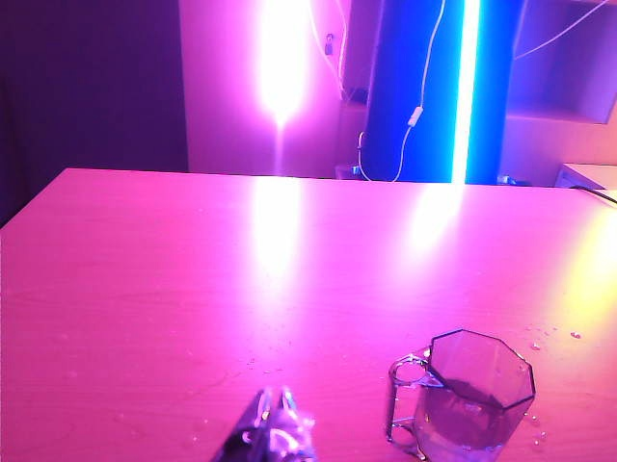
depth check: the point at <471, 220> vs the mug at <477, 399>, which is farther The point at <471, 220>
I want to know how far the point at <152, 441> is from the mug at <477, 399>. Around 10.4 inches
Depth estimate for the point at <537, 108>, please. Around 63.9 inches
